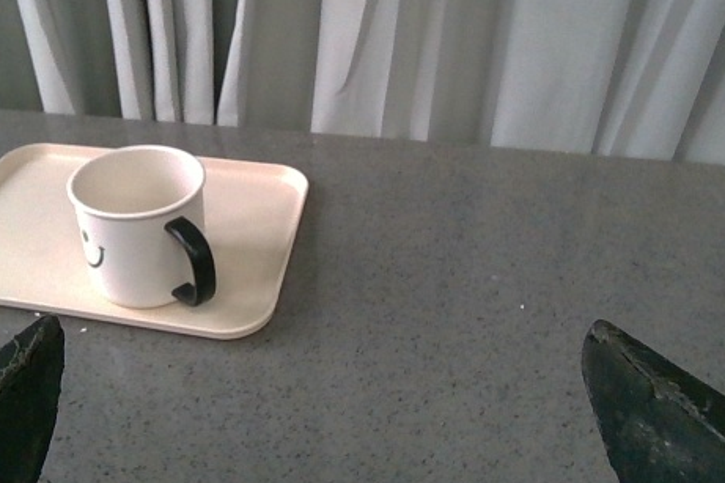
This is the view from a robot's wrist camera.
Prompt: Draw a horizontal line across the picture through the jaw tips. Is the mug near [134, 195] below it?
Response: no

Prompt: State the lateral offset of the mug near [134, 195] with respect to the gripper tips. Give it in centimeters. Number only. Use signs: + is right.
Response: -11.5

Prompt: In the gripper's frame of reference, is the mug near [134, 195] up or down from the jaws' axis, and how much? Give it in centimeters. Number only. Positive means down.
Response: 17.0

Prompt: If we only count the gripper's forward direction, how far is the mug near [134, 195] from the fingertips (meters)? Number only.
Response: 0.339

